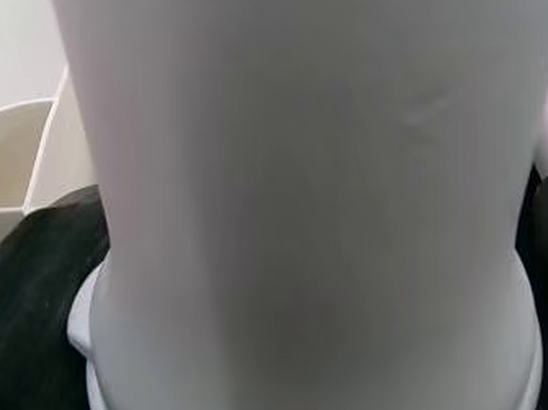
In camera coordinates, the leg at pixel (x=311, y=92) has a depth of 5.6 centimeters.
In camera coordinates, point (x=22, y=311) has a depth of 6.3 centimeters.
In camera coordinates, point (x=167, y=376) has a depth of 6.4 centimeters.
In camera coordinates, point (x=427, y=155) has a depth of 5.9 centimeters.
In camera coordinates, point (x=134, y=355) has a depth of 6.5 centimeters.
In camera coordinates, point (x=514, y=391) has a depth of 6.9 centimeters.
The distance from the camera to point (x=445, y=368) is 6.3 centimeters.
